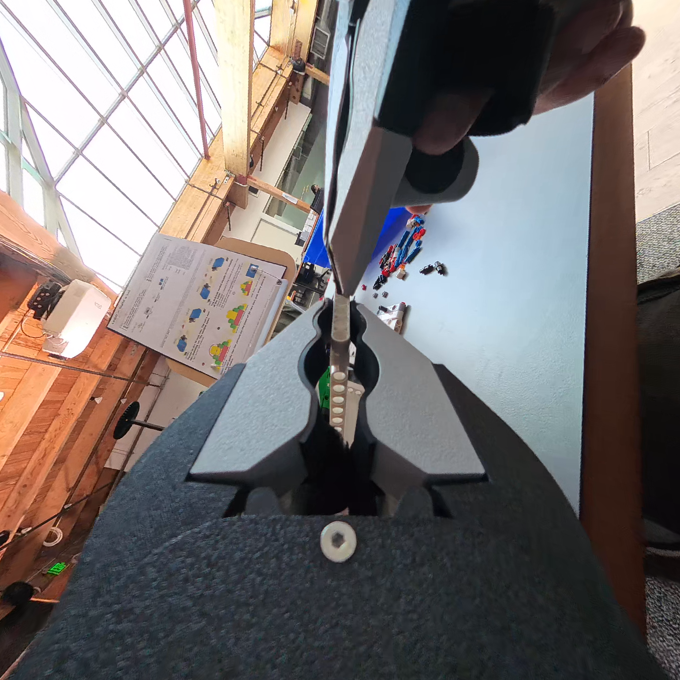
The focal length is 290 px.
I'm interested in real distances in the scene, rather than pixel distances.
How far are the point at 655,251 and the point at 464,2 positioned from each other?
3.550 ft

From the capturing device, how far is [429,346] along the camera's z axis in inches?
8.86

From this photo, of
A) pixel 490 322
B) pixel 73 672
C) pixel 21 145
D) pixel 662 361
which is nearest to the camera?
pixel 73 672

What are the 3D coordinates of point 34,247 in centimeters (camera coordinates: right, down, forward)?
(-258.2, -77.8, 251.6)

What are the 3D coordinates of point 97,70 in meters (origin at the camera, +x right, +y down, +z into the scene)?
(-3.902, -4.321, 4.752)

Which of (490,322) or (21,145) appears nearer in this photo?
(490,322)

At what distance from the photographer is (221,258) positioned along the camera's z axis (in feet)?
2.32

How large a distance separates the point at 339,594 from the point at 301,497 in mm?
42

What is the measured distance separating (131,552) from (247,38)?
649.6cm

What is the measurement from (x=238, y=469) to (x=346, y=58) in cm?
15.2

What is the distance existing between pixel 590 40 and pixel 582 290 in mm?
87

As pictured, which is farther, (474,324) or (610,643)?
(474,324)

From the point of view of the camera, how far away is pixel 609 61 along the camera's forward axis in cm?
10.4

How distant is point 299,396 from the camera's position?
0.08 meters

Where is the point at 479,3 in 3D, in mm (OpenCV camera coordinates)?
(39, -94, 81)

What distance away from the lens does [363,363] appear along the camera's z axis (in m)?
0.11

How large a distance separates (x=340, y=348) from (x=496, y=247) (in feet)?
0.46

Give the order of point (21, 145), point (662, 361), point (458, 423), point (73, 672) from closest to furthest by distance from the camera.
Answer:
point (73, 672), point (458, 423), point (662, 361), point (21, 145)

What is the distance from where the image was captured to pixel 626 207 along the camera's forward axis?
14.6 centimetres

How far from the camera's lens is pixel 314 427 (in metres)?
0.07

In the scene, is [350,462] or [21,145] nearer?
[350,462]

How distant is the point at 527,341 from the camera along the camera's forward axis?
5.61 inches

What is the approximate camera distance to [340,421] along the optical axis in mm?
142
